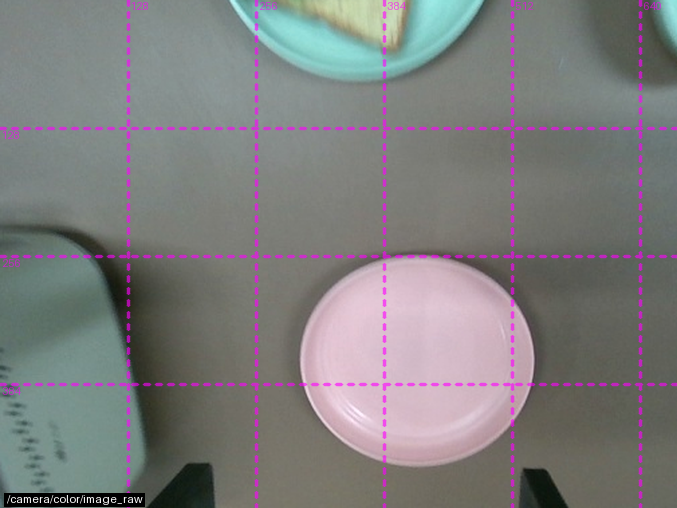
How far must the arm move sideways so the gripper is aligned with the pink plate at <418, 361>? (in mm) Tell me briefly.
Estimate: 26 mm to the right.
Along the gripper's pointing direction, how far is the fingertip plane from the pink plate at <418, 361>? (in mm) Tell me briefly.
299 mm ahead.
